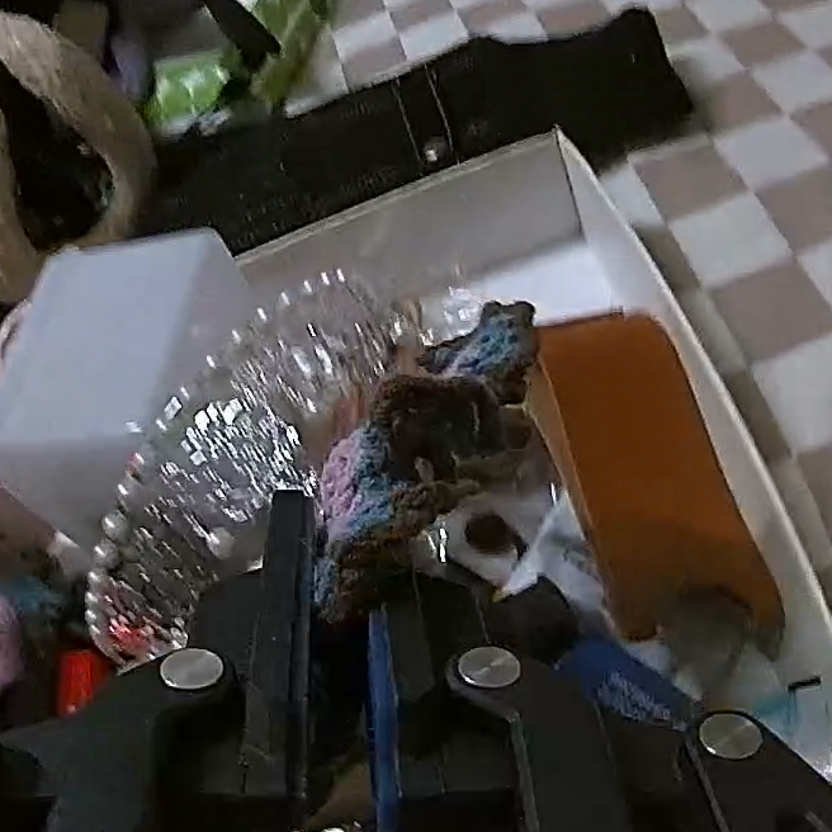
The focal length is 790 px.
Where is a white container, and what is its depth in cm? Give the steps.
Location: (113, 322)
Opposite edges: (11, 489), (187, 232)
Size in the image = √((187 − 11)² + (489 − 232)²) = 311 px
True size ≈ 9.8 cm
Distance from the camera = focal length × true size / size in the image = 790 × 9.8 / 311 = 24.9 cm
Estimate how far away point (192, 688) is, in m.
0.074
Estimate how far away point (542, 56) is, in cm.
33.9
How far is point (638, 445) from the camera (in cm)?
20.1
